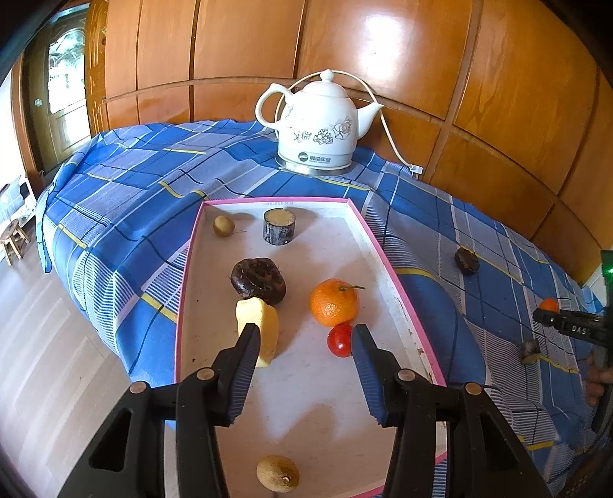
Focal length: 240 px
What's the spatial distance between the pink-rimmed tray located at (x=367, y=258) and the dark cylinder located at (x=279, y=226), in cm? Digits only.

10.1

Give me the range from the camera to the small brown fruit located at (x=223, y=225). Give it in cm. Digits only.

24.4

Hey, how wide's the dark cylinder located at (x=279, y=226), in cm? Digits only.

3.3

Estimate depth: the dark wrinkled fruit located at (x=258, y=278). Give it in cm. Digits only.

18.8

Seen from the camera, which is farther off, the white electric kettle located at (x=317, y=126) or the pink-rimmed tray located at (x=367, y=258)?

white electric kettle

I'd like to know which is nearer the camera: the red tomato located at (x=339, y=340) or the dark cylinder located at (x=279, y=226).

red tomato

